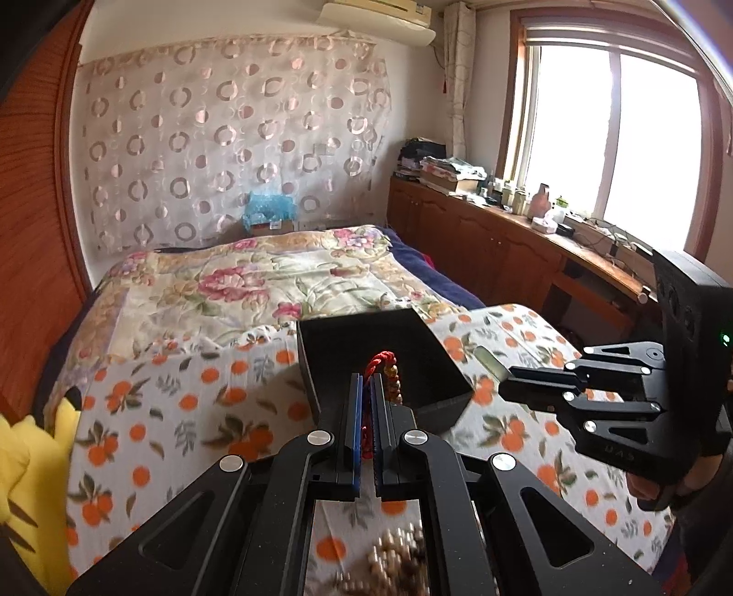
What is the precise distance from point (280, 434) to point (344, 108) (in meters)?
2.097

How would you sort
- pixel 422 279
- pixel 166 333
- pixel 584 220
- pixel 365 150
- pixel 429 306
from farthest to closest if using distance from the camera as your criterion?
pixel 365 150, pixel 584 220, pixel 422 279, pixel 429 306, pixel 166 333

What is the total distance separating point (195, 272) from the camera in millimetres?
1010

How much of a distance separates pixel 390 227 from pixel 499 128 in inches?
48.03

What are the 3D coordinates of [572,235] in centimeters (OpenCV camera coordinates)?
(118.0, -43.5, 124.9)

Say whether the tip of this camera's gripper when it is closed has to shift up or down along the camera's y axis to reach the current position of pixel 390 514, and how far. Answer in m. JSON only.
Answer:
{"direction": "down", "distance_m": 0.121}

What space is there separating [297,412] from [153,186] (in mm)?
1951

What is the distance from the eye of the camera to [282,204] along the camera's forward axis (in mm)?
1819

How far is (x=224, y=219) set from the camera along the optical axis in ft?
5.654

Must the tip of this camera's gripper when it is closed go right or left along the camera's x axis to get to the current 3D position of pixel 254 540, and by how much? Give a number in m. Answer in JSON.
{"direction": "left", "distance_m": 0.023}

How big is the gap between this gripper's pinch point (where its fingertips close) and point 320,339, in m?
0.158

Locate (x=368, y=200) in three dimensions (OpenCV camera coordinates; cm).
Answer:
(1.7, -88.3, 211.5)

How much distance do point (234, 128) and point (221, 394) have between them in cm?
186.9

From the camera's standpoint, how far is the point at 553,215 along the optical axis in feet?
4.169

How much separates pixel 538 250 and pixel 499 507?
142.6 cm

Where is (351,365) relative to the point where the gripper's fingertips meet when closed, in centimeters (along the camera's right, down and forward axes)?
(-1.6, 2.2, 16.7)

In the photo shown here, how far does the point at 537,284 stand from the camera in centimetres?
122.0

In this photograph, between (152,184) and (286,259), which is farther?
(152,184)

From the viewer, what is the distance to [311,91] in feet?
4.830

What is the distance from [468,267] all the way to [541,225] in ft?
1.802

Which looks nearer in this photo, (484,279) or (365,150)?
(484,279)

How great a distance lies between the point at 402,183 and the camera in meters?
2.017

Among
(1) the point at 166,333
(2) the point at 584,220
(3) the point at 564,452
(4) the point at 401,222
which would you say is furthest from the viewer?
(4) the point at 401,222

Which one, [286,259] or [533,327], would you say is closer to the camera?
[533,327]

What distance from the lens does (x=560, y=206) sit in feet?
4.133

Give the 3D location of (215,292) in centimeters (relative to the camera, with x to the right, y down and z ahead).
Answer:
(-53.8, -7.1, 90.3)

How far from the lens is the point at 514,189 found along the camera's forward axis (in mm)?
1504
